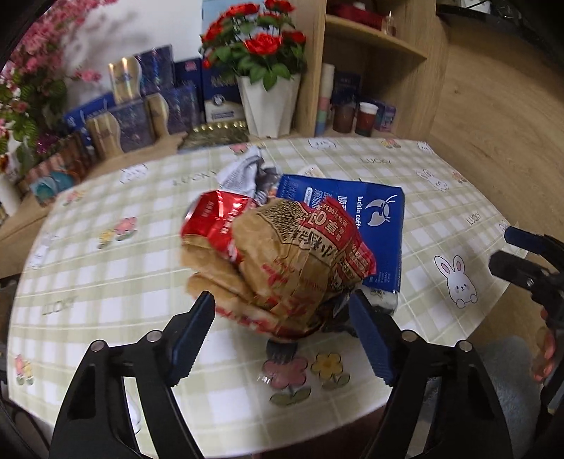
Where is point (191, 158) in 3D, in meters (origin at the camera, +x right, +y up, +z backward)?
(-0.201, 0.172, -0.438)

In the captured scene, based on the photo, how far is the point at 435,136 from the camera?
62.5 centimetres

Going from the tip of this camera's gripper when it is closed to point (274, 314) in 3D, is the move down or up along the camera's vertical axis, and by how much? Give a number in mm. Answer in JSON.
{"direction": "down", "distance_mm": 26}

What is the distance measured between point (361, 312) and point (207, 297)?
76 mm

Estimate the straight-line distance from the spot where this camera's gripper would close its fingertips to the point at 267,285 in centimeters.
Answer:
3.1

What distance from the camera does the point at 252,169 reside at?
0.286 meters

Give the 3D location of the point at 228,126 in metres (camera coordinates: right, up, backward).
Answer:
(-0.175, 0.367, -0.659)

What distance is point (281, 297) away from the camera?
6.07 inches

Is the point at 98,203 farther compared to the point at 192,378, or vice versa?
the point at 98,203

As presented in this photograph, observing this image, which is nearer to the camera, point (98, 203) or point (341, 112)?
point (98, 203)

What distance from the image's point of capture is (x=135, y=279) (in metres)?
0.227

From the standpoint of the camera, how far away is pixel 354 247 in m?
0.170

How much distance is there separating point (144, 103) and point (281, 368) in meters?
0.739

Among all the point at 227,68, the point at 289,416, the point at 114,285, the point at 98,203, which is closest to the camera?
the point at 289,416

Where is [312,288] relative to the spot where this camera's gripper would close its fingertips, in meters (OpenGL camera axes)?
(0.023, -0.003, -0.019)

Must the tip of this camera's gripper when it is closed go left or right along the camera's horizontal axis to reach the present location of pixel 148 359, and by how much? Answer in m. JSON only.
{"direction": "left", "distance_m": 0.046}

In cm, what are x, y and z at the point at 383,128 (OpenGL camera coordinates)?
(40.7, 41.9, -71.5)

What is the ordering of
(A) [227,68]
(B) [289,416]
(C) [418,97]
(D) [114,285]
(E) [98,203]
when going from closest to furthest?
(B) [289,416], (D) [114,285], (E) [98,203], (A) [227,68], (C) [418,97]

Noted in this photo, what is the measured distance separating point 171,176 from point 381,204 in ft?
1.246

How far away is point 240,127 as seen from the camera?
2.120 feet

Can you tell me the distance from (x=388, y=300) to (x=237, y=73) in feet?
1.830

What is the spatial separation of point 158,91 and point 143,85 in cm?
5.7

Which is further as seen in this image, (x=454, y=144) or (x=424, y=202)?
(x=454, y=144)

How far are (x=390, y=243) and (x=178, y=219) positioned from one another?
0.939 ft

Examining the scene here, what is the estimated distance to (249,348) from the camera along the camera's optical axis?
0.613 feet

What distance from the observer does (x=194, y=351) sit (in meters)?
0.078

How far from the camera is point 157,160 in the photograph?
0.434 m
